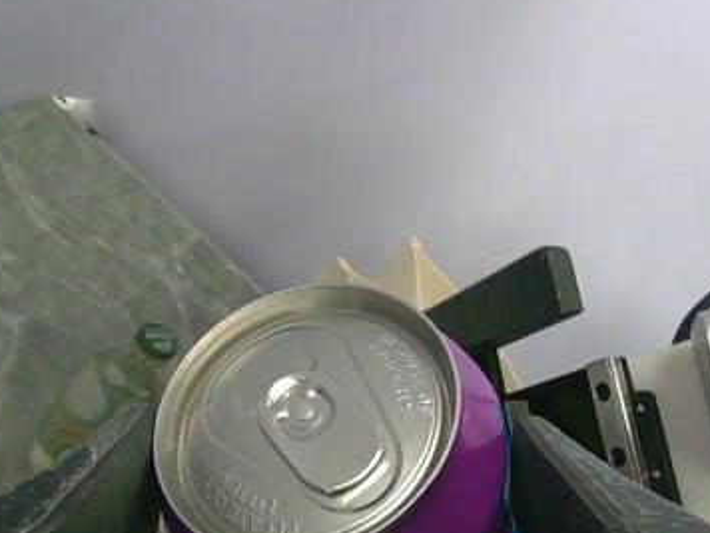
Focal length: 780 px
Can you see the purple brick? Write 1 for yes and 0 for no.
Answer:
0
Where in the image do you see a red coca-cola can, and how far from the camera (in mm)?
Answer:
can't see any red coca-cola can
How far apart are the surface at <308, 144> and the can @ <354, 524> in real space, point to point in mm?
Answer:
725 mm
